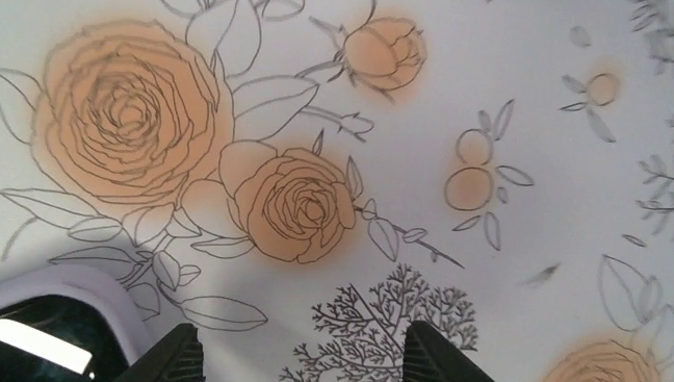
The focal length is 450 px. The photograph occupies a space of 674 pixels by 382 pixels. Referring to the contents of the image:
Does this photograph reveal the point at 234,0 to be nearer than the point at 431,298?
Yes

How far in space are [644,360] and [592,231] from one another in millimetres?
45

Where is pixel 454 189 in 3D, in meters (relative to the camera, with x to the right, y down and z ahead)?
(0.028, 0.000, 0.112)

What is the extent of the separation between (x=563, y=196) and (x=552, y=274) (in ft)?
0.069

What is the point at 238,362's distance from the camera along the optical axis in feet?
0.346

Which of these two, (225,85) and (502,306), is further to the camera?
(502,306)

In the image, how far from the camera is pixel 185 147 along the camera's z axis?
3.73 inches

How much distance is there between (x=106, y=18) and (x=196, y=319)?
0.223 feet

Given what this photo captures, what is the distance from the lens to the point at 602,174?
0.121 meters

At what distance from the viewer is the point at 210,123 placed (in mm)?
95

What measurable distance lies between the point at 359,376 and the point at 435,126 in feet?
0.213

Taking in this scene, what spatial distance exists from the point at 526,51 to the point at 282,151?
0.063 meters

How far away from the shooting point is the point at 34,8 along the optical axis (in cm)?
8.3

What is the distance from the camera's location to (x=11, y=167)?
0.284 ft

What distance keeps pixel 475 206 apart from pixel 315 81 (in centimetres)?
5.0

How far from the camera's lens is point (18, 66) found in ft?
0.276

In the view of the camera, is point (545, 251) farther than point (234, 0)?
Yes

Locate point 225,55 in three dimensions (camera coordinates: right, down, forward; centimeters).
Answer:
(-2.4, -2.9, 9.4)

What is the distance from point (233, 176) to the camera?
0.322ft

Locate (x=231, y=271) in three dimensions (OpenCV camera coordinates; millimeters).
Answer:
(-25, 19, 102)

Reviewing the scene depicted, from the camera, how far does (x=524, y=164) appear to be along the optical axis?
0.378 feet
